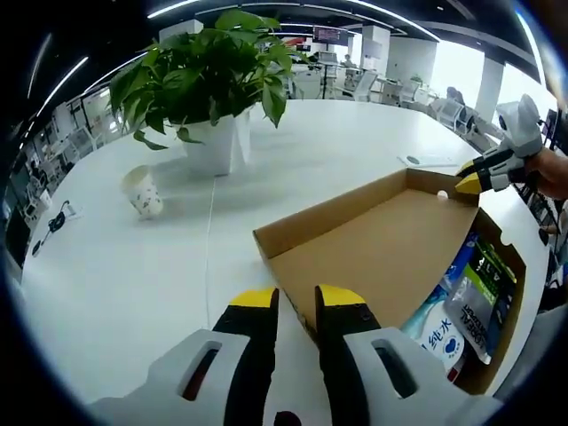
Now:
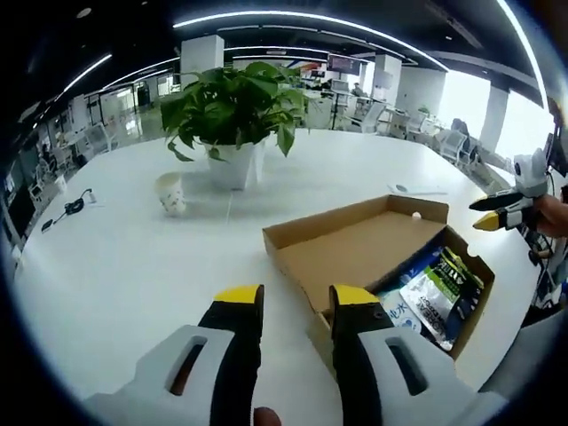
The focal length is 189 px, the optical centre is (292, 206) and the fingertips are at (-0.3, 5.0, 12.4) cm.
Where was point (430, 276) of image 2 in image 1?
[471, 277]
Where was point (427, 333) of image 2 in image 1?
[469, 349]
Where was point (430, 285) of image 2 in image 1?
[471, 289]
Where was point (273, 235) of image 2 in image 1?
[266, 239]
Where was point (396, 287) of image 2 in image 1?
[437, 297]
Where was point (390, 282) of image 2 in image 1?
[431, 292]
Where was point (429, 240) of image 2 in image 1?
[467, 230]
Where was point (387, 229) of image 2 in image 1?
[413, 214]
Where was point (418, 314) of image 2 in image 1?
[462, 329]
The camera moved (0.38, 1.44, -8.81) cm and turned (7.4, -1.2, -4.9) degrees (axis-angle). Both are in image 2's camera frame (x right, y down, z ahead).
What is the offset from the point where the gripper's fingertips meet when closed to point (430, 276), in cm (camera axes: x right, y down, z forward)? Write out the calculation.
Same point in image 1: (471, 277)
Lens distortion: too large to triangulate
Depth ≈ 20.4 cm
Right of the camera ≈ 20.1 cm
Down from the camera ≈ 10.2 cm
From the fingertips = (right, down, depth) - fingertips = (20.1, 10.2, 20.4) - (-0.3, 5.0, 12.4) = (20.4, 5.2, 8.0) cm
Between the fingers? no
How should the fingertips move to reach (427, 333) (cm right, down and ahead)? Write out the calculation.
Same point in image 1: (469, 349)
Lens distortion: too large to triangulate
Depth ≈ 14.0 cm
Right of the camera ≈ 16.1 cm
Down from the camera ≈ 15.1 cm
From the fingertips = (right, down, depth) - fingertips = (16.1, 15.1, 14.0) - (-0.3, 5.0, 12.4) = (16.4, 10.1, 1.6) cm
Between the fingers? no
